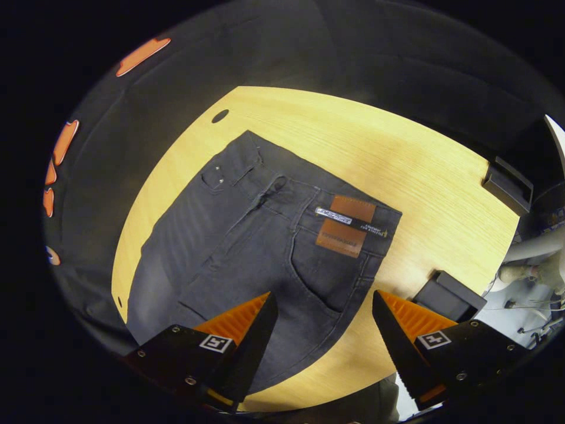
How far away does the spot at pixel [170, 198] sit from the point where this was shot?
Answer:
~34.8 cm
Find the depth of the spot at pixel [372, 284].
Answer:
~16.1 cm
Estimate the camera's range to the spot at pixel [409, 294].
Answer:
~14.1 cm
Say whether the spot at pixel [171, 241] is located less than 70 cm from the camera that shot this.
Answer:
Yep
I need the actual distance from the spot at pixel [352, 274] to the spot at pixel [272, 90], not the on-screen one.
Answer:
~46.7 cm
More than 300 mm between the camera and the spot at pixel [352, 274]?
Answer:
Nope
